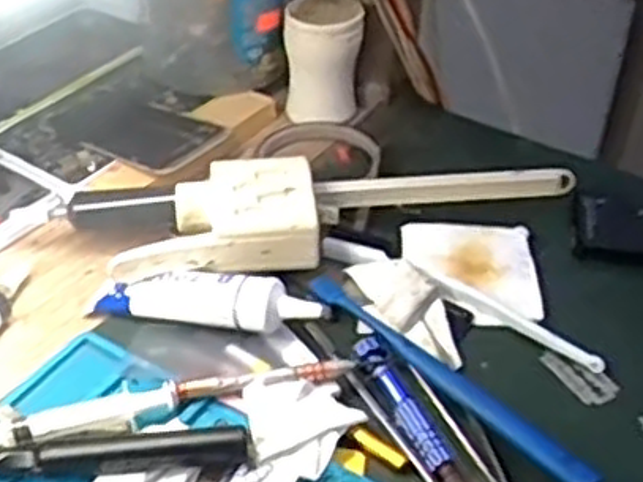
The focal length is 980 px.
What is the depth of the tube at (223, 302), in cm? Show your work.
Opposite edges: (99, 294), (327, 309)
True size: about 12.7 cm
Size in the image = sqrt((327 - 99)^2 + (309 - 294)^2) = 228 px
Distance = focal length * true size / size in the image = 980 * 12.7 / 228 = 54.6 cm
